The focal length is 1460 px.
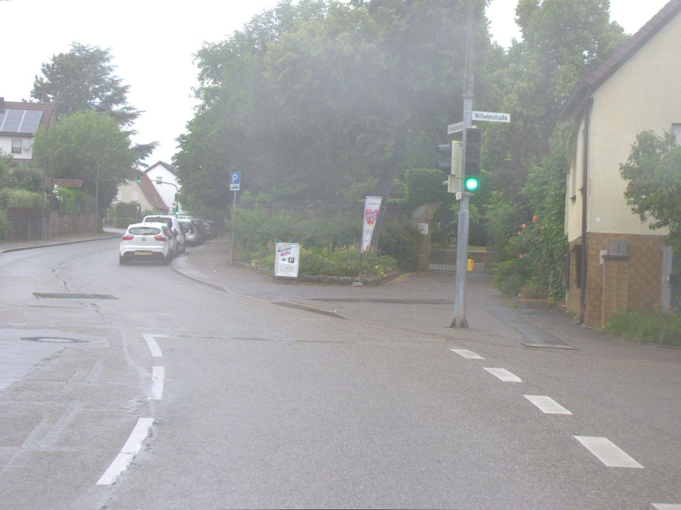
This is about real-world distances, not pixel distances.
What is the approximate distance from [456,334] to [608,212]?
506cm

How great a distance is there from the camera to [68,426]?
11.2m

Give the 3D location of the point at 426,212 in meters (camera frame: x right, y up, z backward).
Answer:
(2.86, 1.41, -48.56)

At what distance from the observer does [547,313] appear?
29.5 m

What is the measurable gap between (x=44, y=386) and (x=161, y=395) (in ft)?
4.38

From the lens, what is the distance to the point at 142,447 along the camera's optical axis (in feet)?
33.5

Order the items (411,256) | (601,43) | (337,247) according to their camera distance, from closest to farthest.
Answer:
(337,247)
(411,256)
(601,43)

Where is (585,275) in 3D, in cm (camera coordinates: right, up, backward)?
(516, -43, -3068)

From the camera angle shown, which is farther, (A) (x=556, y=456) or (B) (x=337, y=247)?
(B) (x=337, y=247)

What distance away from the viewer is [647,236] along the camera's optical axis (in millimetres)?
26603

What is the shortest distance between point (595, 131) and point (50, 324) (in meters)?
12.5

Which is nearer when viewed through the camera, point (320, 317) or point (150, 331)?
point (150, 331)

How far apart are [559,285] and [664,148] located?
9267 mm

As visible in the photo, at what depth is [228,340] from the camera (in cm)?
1975

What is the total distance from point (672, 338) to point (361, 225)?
23.5 metres

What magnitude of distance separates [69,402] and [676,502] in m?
5.70

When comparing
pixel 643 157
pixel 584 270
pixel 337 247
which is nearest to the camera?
pixel 643 157

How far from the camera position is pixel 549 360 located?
1944 cm

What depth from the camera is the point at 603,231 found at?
26.7 metres

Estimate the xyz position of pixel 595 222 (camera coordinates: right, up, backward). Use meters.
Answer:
(4.97, 0.63, -28.45)

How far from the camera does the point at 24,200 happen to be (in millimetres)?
78096

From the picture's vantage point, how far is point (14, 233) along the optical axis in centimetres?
7232
